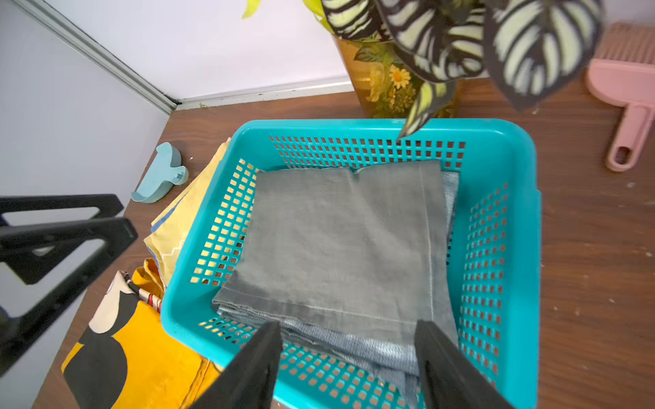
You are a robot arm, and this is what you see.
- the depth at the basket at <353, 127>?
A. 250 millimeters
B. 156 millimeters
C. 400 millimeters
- A.
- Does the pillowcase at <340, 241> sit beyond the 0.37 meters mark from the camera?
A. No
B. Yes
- A.
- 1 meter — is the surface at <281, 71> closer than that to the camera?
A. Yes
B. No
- A.
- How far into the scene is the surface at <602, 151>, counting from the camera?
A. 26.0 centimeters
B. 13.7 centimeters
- A.
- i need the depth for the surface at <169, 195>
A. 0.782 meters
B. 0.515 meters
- B.
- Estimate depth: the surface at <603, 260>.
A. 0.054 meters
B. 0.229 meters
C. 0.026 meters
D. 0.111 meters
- B.
